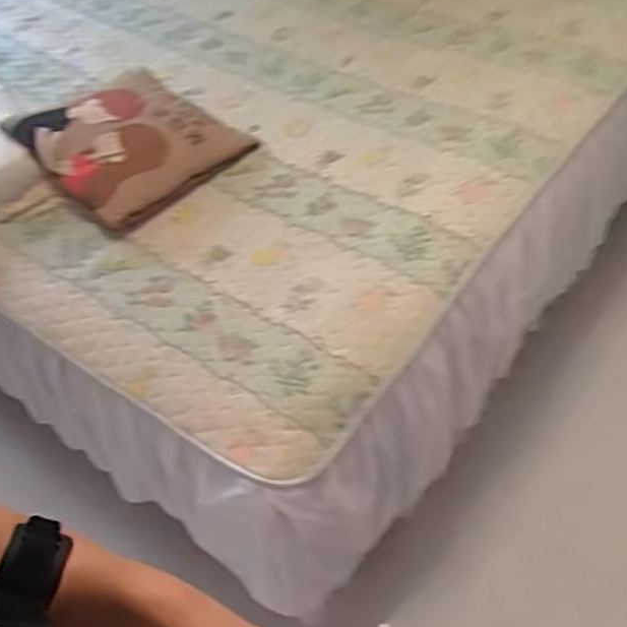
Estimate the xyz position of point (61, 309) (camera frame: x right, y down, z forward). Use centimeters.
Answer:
(-42.6, -0.7, 124.2)

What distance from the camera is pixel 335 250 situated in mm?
1272

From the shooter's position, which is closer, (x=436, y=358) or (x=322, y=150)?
(x=436, y=358)

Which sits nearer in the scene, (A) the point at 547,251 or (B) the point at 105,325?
(B) the point at 105,325

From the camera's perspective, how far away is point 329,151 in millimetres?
1448

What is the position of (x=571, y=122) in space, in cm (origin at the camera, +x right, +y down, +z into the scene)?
(52.1, -38.6, 146.8)

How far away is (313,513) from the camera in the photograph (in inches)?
41.52

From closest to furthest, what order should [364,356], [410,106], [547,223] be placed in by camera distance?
[364,356] → [547,223] → [410,106]

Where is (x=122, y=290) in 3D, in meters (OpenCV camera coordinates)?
(-0.324, -0.040, 1.243)

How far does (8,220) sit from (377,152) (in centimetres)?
72.4

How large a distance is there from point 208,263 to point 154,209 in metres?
0.190

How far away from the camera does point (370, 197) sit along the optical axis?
1364 mm

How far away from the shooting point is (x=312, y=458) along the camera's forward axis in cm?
104.2

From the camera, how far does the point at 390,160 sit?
4.748 ft

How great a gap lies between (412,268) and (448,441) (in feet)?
1.086

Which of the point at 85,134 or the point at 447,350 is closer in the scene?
the point at 447,350

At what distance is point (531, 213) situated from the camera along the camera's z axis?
4.393 feet

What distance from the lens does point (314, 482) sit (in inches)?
40.99

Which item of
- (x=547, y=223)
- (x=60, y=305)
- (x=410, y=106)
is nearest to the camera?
(x=60, y=305)

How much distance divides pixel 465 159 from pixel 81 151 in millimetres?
723

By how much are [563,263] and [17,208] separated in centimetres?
107.0

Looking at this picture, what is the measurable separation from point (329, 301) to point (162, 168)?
1.312 ft

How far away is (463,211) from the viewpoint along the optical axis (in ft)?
4.338
